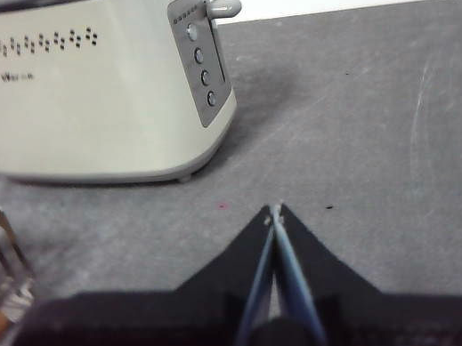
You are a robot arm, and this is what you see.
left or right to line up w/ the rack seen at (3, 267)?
Left for the rack seen at (3, 267).

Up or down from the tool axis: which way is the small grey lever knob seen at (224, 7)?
Shift up.

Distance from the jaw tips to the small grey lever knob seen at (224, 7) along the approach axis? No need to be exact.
I'd say 27 cm.

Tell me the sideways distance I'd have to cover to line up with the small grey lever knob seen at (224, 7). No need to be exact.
Maybe 4 cm left.

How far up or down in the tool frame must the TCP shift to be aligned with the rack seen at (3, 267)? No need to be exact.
It's 14 cm down in the gripper's frame.

